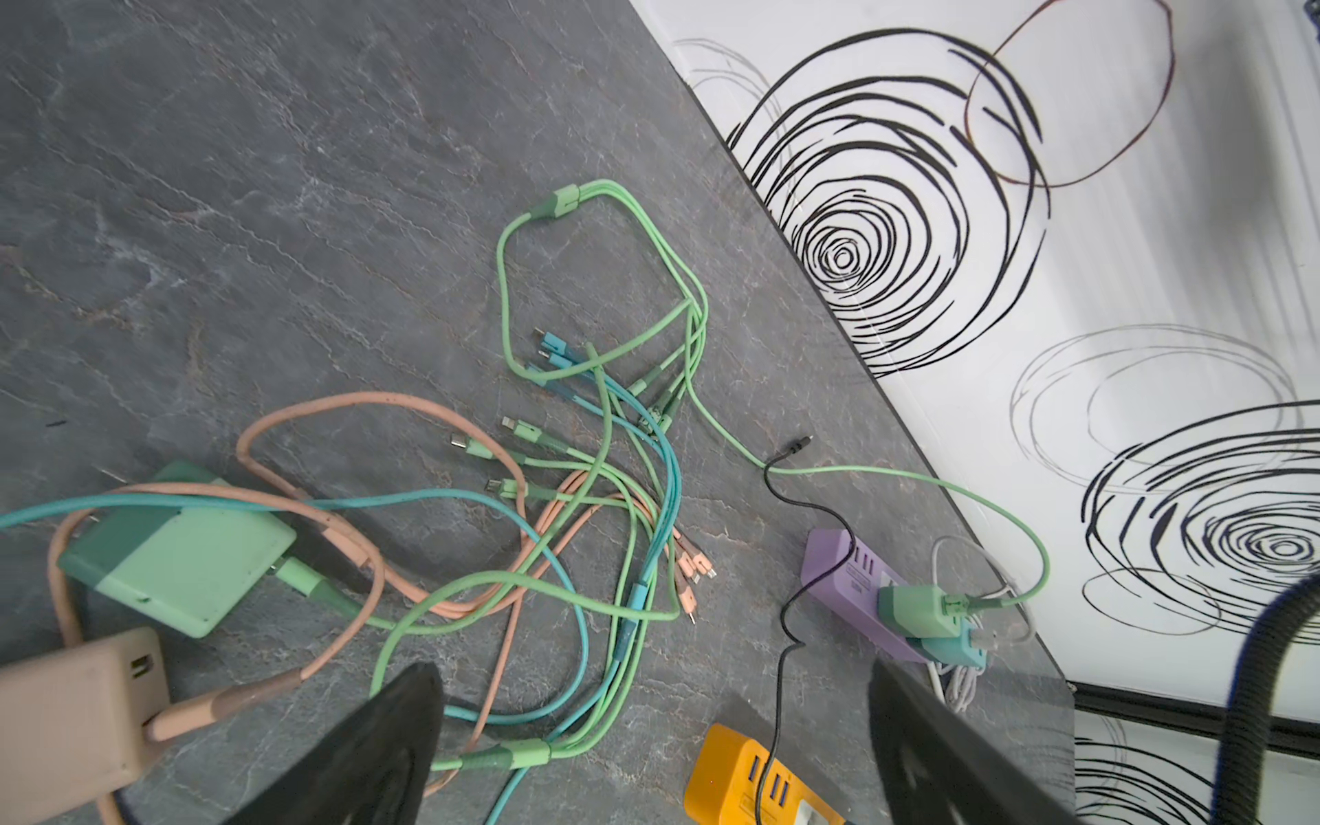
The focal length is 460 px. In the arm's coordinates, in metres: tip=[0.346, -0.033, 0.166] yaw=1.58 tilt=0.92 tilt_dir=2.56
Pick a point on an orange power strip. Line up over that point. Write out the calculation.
Orange power strip: pixel (731, 763)
Where the gripper would land: (460, 612)
Error right in the picture ≈ 0.160 m
Error up in the picture ≈ -0.089 m
Picture right, in the arm's axes = (cos(yaw), sin(yaw)) = (cos(1.58), sin(1.58)) = (-0.009, 1.000)
Picture up, in the arm's axes = (-sin(yaw), cos(yaw)) = (-1.000, -0.009)
Move = error right * picture right + error up * picture up = 0.160 * (-0.009, 1.000) + (-0.089) * (-1.000, -0.009) = (0.088, 0.161) m
Goal = tip + move = (0.346, -0.033) + (0.088, 0.161) = (0.434, 0.128) m
Length of the move = sqrt(0.088^2 + 0.161^2) = 0.183 m
Lined up before the move (within 0.02 m)? 0.183 >= 0.02, so no
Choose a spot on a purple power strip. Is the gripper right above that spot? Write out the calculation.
Purple power strip: pixel (845, 591)
Where the gripper would land: (460, 612)
Error right in the picture ≈ 0.284 m
Error up in the picture ≈ -0.006 m, ignoring height (the point only appears above the landing spot because of the viewpoint)
Picture right, in the arm's axes = (cos(yaw), sin(yaw)) = (cos(1.58), sin(1.58)) = (-0.009, 1.000)
Picture up, in the arm's axes = (-sin(yaw), cos(yaw)) = (-1.000, -0.009)
Move = error right * picture right + error up * picture up = 0.284 * (-0.009, 1.000) + (-0.006) * (-1.000, -0.009) = (0.003, 0.284) m
Goal = tip + move = (0.346, -0.033) + (0.003, 0.284) = (0.349, 0.251) m
Length of the move = sqrt(0.003^2 + 0.284^2) = 0.284 m
Lined up (within 0.02 m)? 0.284 >= 0.02, so no
